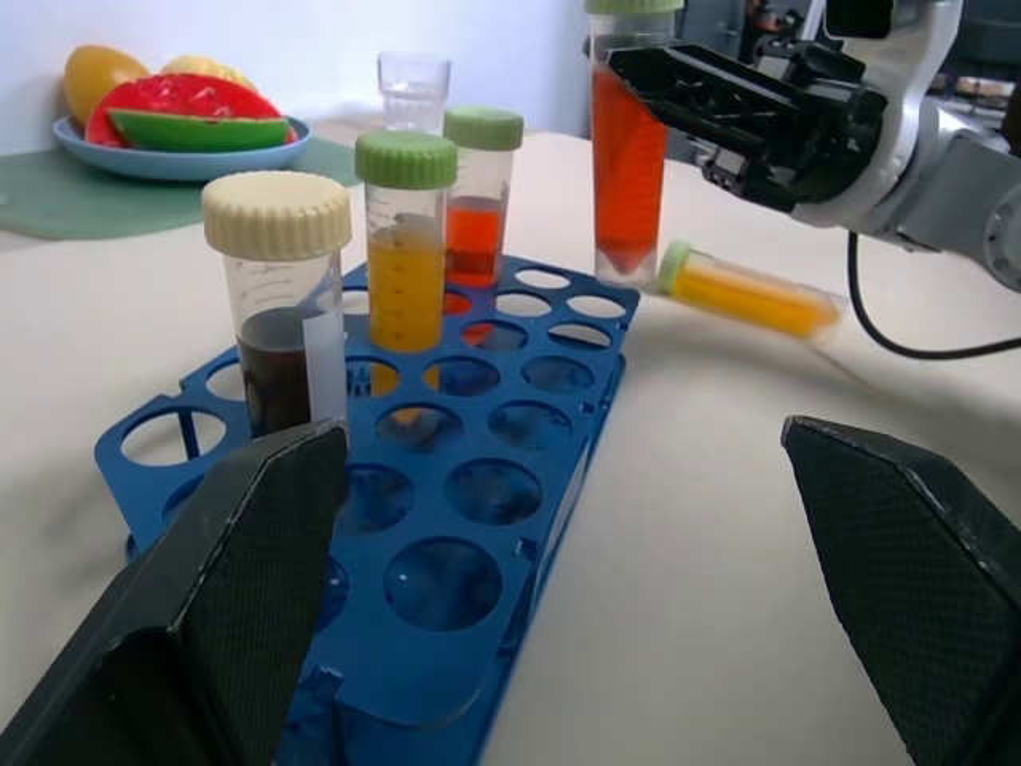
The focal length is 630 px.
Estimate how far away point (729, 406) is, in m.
0.303
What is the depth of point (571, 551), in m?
0.213
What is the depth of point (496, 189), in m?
0.285
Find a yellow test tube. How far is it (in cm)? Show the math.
Position in the image: (752, 294)
Opposite edges: (740, 320), (757, 271)
Apparent span = √((757 - 740)² + (320 - 271)²) = 52 px
Real span ≈ 3.3 cm
Distance from the camera = focal length · real span / apparent span = 630 · 3.3 / 52 = 40.0 cm
